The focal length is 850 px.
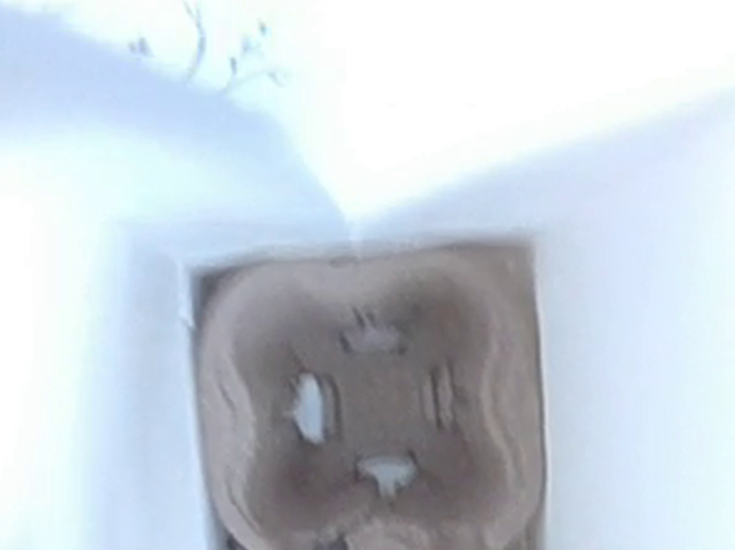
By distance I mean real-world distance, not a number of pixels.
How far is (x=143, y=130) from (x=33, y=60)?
5.8 centimetres

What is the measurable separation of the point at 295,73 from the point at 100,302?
113mm

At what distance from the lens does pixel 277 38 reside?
0.319m

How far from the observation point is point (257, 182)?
1.027ft

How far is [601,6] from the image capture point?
32.0 cm

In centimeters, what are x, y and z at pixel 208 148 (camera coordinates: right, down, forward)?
(-6.0, -4.8, 31.5)

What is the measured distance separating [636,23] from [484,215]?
0.102m

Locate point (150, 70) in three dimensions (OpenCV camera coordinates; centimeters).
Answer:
(-8.5, -7.9, 31.8)

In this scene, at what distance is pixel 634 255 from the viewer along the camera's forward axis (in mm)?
308

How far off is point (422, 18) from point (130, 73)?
0.380ft

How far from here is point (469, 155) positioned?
0.314 metres

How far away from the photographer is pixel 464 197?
312 mm

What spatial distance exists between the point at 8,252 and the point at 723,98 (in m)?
0.289

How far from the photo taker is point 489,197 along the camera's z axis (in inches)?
12.28

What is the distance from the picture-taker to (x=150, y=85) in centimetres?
31.7

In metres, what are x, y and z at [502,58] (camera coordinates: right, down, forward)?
(0.051, -0.084, 0.318)

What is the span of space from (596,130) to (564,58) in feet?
0.103

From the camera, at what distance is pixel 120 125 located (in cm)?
31.6
